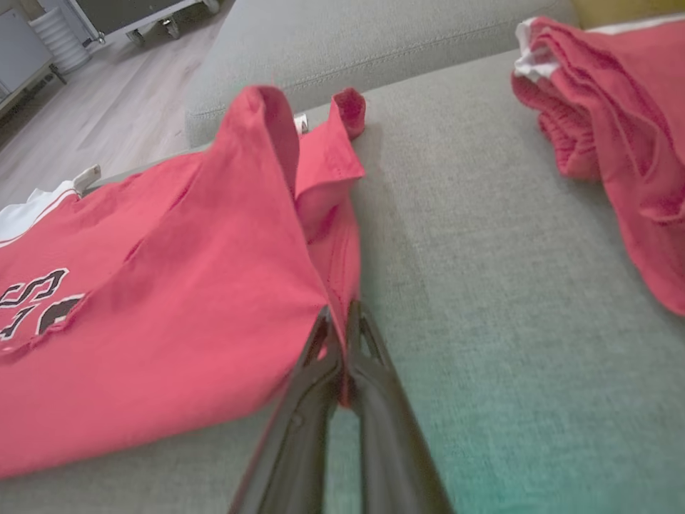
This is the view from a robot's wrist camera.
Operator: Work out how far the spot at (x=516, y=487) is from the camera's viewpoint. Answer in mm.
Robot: 106 mm
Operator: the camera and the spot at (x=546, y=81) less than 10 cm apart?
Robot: No
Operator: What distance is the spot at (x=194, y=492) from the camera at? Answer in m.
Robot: 0.128 m
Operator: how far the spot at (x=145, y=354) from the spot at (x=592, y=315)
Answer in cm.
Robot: 18.7 cm
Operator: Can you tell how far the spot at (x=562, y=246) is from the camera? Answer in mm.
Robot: 154 mm
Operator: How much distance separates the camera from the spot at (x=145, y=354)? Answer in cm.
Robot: 15.4 cm
